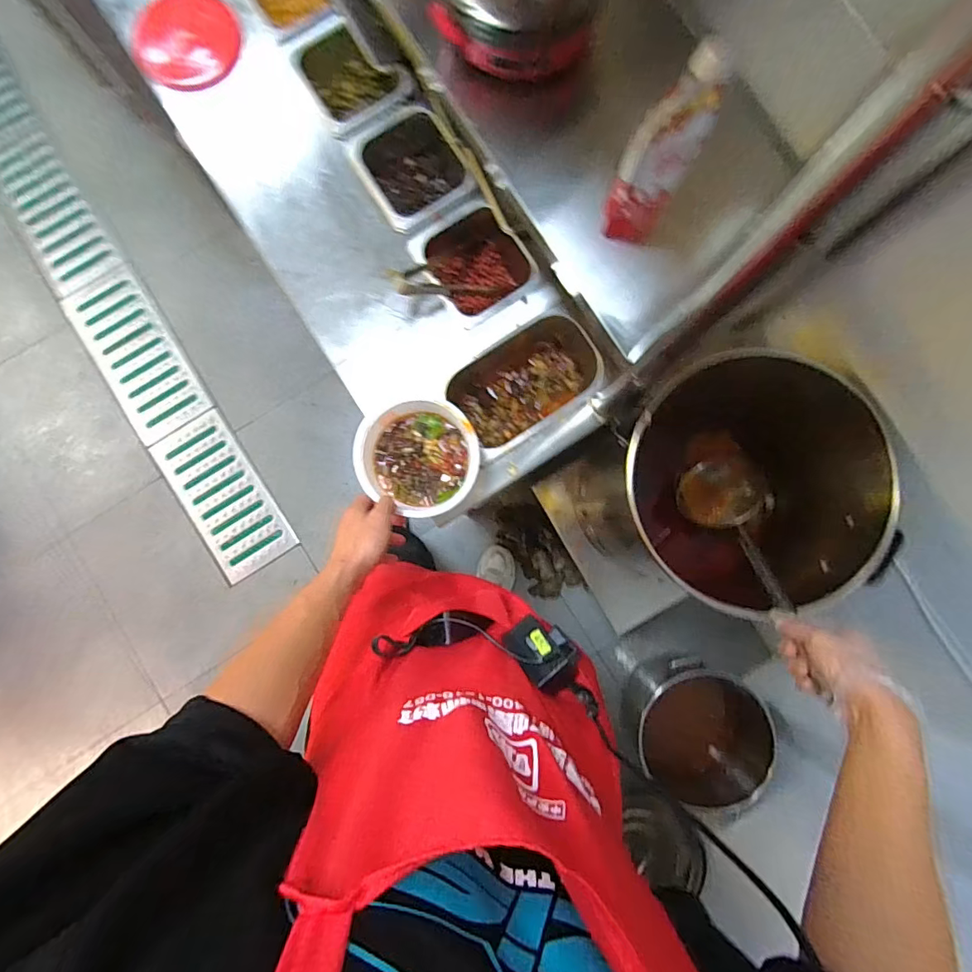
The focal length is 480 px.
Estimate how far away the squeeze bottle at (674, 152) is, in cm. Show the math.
Edges: (726, 44), (608, 239)
True size ≈ 22.1 cm
Apparent size = √((726 − 608)² + (239 − 44)²) = 228 px
Distance = focal length × true size / apparent size = 480 × 22.1 / 228 = 46.5 cm
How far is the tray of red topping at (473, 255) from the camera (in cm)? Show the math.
Edges: (399, 293), (498, 220)
True size ≈ 20.2 cm
Apparent size = √((498 − 399)² + (293 − 220)²) = 123 px
Distance = focal length × true size / apparent size = 480 × 20.2 / 123 = 78.8 cm
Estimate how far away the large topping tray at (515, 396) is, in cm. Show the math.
Edges: (469, 420), (591, 339)
True size ≈ 24.0 cm
Apparent size = √((591 − 469)² + (420 − 339)²) = 146 px
Distance = focal length × true size / apparent size = 480 × 24.0 / 146 = 78.9 cm
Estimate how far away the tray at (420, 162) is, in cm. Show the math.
Edges: (377, 122), (438, 219)
True size ≈ 19.1 cm
Apparent size = √((438 − 377)² + (219 − 122)²) = 115 px
Distance = focal length × true size / apparent size = 480 × 19.1 / 115 = 79.7 cm
